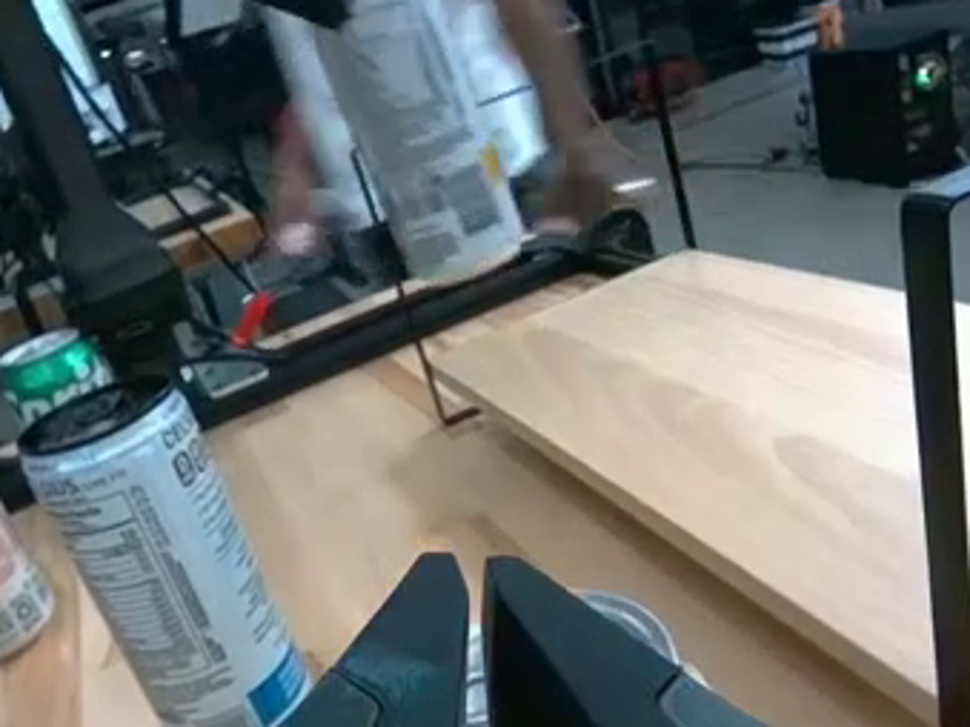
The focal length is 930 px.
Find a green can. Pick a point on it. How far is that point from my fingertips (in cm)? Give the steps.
Where the fingertips would meet: at (495, 608), depth: about 10.9 cm
Green can: at (52, 367), depth: about 64.2 cm
Forward = object depth - fingertip depth = 64.2 - 10.9 = 53.3 cm
Right of the fingertips: about -25.6 cm
Down from the fingertips: about -7.6 cm
Distance = sqrt(forward^2 + right^2 + down^2) = sqrt(53.3^2 + (-25.6)^2 + (-7.6)^2) = 59.6 cm
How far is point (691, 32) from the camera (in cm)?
408.0
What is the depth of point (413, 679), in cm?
7.3
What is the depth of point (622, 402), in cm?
44.7
